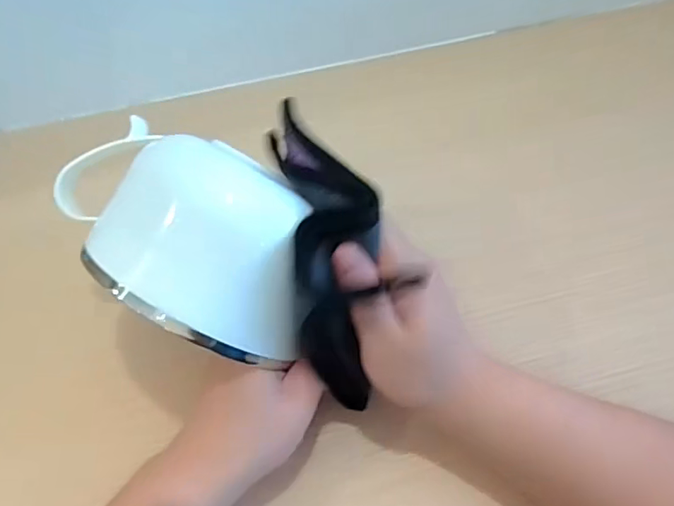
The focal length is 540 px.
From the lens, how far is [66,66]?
708mm

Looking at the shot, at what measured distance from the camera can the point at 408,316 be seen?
0.30 metres

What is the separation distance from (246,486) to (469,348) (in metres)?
0.16

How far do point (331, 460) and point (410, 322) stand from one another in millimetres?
142

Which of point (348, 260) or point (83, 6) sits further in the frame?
point (83, 6)

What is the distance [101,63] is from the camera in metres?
0.75

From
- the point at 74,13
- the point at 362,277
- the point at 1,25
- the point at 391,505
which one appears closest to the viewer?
the point at 362,277

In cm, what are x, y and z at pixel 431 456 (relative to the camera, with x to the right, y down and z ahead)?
(6.5, 14.1, 37.2)

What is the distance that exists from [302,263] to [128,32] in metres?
0.63

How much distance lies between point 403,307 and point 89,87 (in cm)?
63.7

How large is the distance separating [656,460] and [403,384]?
15.5cm

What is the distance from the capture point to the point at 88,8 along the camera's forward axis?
2.324 ft

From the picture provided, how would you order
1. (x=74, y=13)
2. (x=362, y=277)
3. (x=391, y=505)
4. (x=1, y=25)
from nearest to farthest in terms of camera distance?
1. (x=362, y=277)
2. (x=391, y=505)
3. (x=1, y=25)
4. (x=74, y=13)

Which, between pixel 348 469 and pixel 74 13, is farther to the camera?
pixel 74 13

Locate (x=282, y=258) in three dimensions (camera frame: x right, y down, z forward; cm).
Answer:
(-2.9, 0.3, 28.6)

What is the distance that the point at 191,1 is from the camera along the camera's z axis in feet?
2.62

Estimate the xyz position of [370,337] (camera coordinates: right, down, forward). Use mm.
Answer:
(19, 48, 304)

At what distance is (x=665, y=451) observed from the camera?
1.024 feet

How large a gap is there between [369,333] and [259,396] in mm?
78

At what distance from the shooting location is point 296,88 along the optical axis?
65.6cm

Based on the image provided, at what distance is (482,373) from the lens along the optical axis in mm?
328

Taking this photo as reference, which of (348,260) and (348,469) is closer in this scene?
(348,260)

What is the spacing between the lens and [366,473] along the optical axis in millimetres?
374
